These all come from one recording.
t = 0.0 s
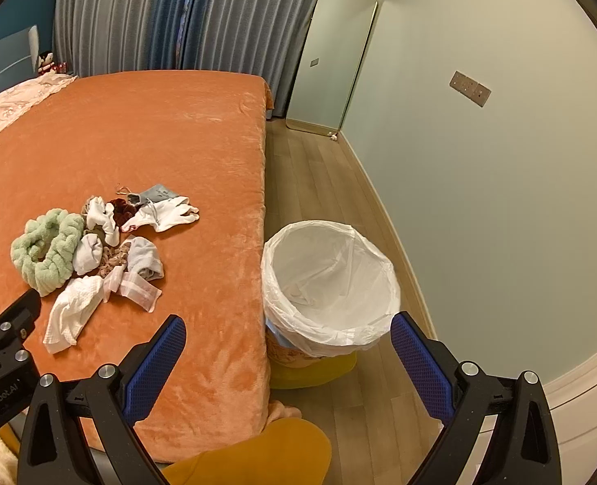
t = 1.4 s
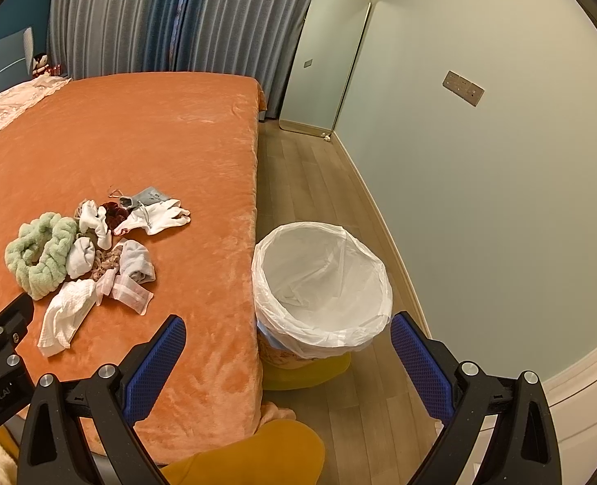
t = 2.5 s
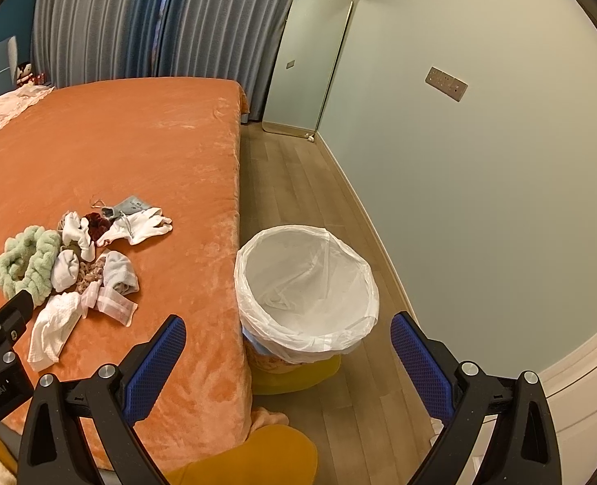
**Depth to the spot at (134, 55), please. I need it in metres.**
1.256

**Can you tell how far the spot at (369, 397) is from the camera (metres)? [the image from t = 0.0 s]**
0.776

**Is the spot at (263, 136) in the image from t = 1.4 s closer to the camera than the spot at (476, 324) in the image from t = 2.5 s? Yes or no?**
No.

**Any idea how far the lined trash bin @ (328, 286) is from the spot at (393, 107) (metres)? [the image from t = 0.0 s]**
1.320

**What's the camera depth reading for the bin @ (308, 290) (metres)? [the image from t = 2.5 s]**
0.586

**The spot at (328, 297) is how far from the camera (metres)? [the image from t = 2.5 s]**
0.560

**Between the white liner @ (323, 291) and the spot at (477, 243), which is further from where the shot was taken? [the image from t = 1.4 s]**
spot at (477, 243)

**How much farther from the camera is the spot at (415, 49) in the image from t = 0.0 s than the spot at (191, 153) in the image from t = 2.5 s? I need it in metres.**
0.430

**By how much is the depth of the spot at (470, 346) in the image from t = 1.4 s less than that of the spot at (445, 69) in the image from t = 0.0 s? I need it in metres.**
0.136

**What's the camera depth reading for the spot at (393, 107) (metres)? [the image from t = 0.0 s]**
1.341

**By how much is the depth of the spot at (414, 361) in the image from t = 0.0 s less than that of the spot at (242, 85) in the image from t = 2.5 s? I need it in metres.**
1.642

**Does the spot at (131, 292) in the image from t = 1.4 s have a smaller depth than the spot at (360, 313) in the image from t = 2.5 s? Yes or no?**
Yes.

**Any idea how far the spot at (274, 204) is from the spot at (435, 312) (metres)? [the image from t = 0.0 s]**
0.946

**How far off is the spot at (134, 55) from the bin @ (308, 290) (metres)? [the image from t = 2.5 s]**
2.154

